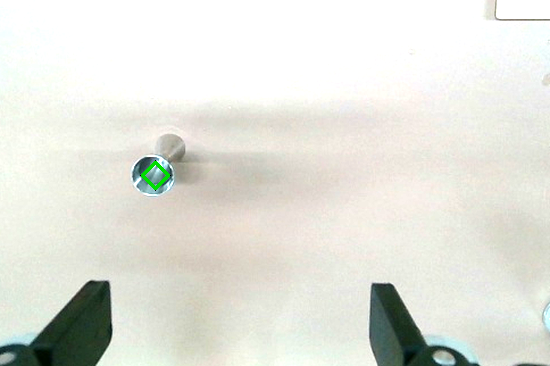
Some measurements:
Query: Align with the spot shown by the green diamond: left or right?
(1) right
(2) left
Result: 2
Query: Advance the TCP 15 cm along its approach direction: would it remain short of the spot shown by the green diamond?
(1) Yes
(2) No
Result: 1
